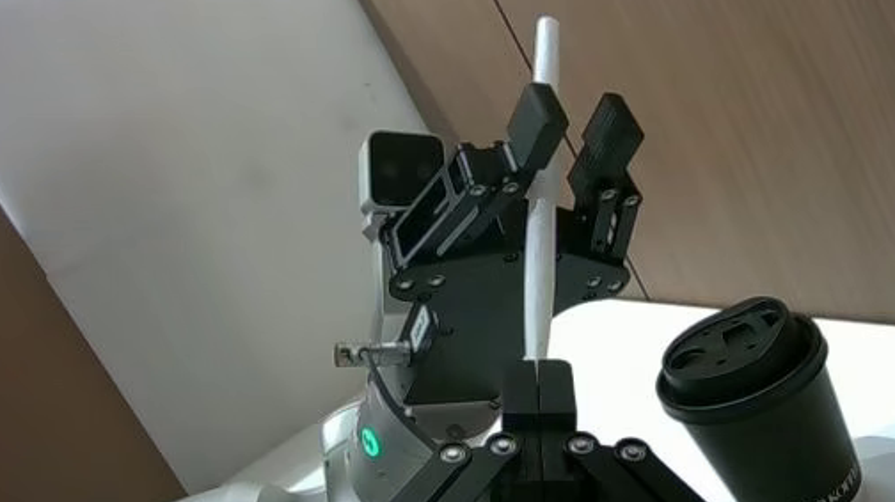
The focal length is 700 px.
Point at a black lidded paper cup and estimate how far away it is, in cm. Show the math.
Position in the image: (769, 431)
Edge pixels: (703, 452), (834, 387)
Apparent size = √((834 - 703)² + (452 - 387)²) = 146 px
Real size ≈ 7.2 cm
Depth = focal length · real size / apparent size = 700 · 7.2 / 146 = 34.5 cm
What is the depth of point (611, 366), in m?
0.663
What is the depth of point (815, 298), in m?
0.551
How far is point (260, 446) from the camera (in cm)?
94.1
